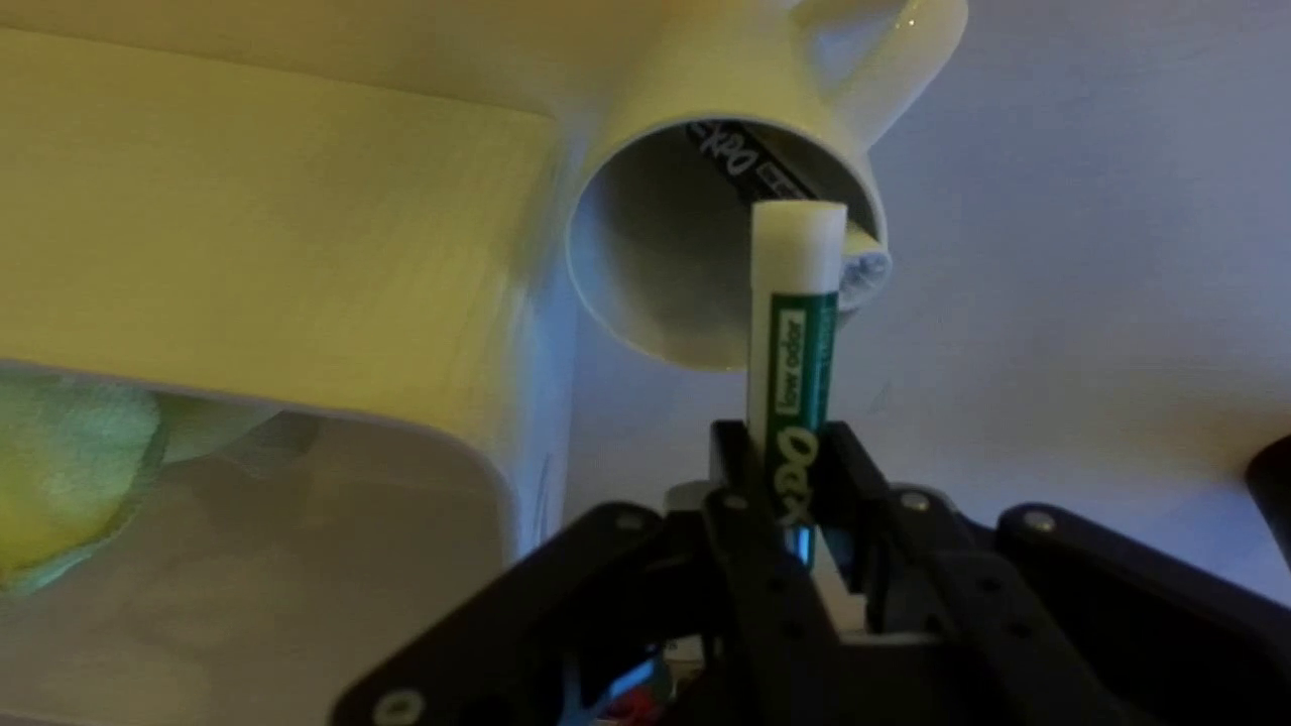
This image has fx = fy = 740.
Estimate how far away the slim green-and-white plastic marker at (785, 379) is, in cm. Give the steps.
True size ≈ 1.6 cm
Edge pixels: (749, 376), (828, 384)
Apparent size = √((828 − 749)² + (384 − 376)²) = 79 px
Depth = focal length × true size ÷ apparent size = 740 × 1.6 ÷ 79 = 15.0 cm
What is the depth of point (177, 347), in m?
0.169
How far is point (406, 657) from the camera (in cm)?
9.0
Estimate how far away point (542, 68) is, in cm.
27.1
